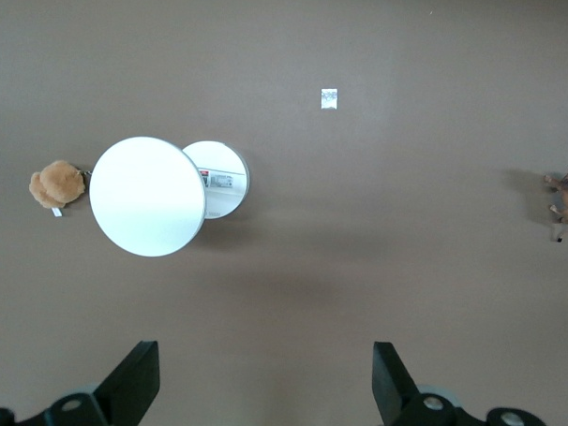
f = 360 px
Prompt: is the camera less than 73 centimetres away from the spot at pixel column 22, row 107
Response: yes

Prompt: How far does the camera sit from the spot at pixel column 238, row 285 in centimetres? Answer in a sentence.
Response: In camera coordinates, the spot at pixel column 238, row 285 has a depth of 60.9 centimetres.

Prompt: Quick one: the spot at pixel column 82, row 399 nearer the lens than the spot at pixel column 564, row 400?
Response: yes

